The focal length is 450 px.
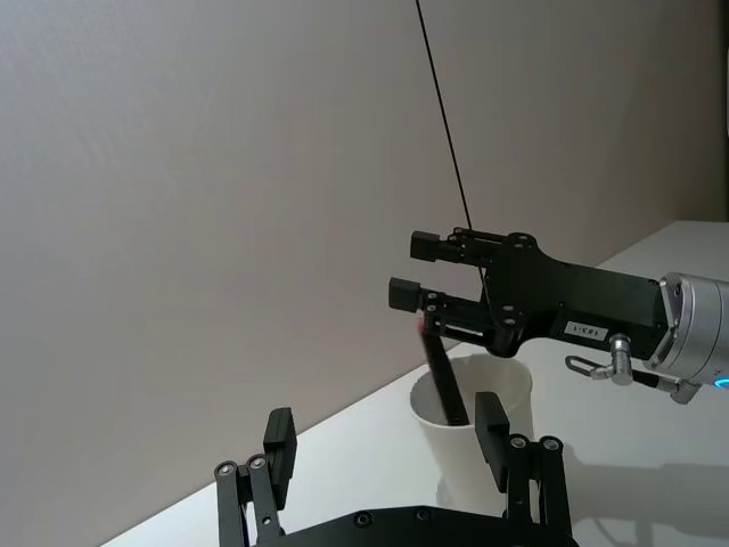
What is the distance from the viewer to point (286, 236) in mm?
480

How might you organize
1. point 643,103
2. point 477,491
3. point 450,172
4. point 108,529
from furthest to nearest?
point 643,103, point 450,172, point 108,529, point 477,491

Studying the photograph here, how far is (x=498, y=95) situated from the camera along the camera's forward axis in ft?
1.878

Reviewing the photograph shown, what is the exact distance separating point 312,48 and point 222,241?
8.66 inches

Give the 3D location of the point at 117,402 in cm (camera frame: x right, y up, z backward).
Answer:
(-23.9, -13.1, -42.7)

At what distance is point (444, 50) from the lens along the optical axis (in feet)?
1.738

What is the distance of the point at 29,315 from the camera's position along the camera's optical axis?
0.383 meters

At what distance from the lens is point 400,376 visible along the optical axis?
57.0 centimetres

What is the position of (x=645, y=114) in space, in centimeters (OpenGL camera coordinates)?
(43.5, 23.8, -69.3)

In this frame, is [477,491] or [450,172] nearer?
[477,491]

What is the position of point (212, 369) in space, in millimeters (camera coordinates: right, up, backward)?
(-160, -107, -465)

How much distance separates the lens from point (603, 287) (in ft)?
0.806

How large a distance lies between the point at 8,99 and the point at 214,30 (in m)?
0.181

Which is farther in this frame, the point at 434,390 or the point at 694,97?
the point at 694,97

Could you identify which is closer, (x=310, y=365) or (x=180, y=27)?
(x=180, y=27)

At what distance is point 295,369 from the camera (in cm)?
50.7

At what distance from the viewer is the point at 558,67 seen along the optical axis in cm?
60.5

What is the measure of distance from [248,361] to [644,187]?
666 mm

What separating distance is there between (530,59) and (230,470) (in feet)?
1.995

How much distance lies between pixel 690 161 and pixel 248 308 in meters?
0.772

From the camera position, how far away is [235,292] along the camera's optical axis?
465mm

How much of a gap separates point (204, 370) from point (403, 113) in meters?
0.360

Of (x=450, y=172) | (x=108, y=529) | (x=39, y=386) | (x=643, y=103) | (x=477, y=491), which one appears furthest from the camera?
(x=643, y=103)
